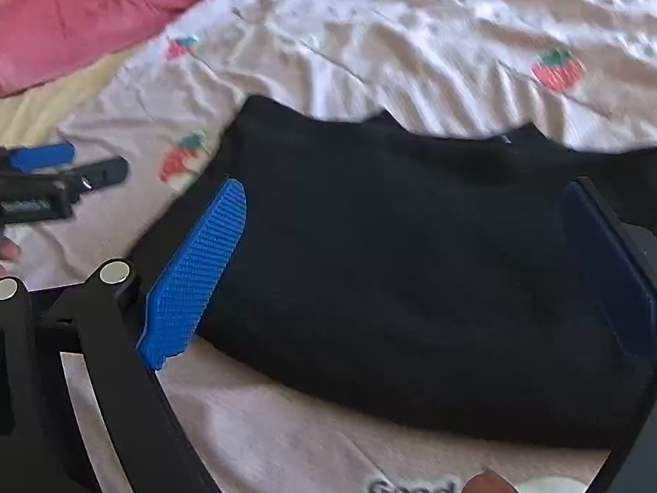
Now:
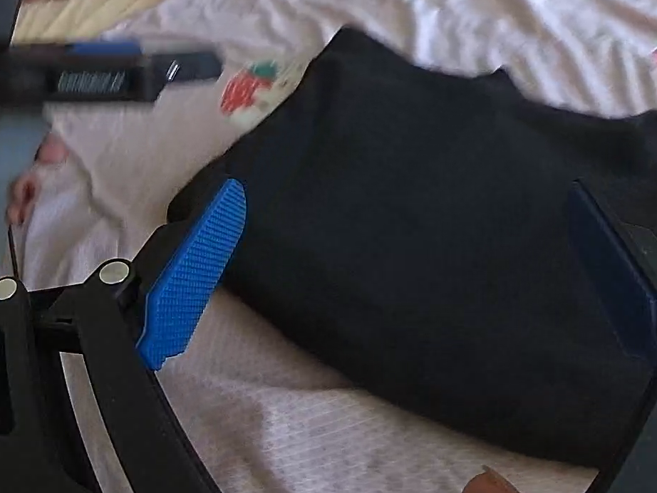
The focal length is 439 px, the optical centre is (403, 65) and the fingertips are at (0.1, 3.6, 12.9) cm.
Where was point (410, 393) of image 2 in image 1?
[318, 383]
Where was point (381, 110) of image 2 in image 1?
[281, 162]
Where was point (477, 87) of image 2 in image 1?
[366, 130]
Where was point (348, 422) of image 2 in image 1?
[272, 410]
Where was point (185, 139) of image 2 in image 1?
[134, 207]
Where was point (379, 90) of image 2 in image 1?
[281, 147]
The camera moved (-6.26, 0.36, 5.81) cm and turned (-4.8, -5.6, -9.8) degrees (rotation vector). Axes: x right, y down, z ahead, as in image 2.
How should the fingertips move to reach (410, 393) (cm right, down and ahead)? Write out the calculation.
Match in image 1: (318, 383)
Lens distortion: too large to triangulate
Depth ≈ 16.2 cm
Right of the camera ≈ 0.3 cm
Down from the camera ≈ 15.3 cm
From the fingertips = (right, down, depth) - fingertips = (0.3, 15.3, 16.2) - (0.1, 3.6, 12.9) = (0.2, 11.7, 3.3) cm
Is that point where the fingertips would close? no
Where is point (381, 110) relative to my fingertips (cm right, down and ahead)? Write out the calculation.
Match in image 1: (281, 162)
Lens distortion: too large to triangulate
Depth ≈ 30.4 cm
Right of the camera = (x - centre x) · depth / focal length = (381 - 403) · 30.4 / 439 = -1.5 cm
Down from the camera = (y - centre y) · depth / focal length = (110 - 65) · 30.4 / 439 = 3.1 cm
From the fingertips = (right, down, depth) - fingertips = (-1.5, 3.1, 30.4) - (0.1, 3.6, 12.9) = (-1.6, -0.5, 17.5) cm
Is that point where the fingertips would close? no
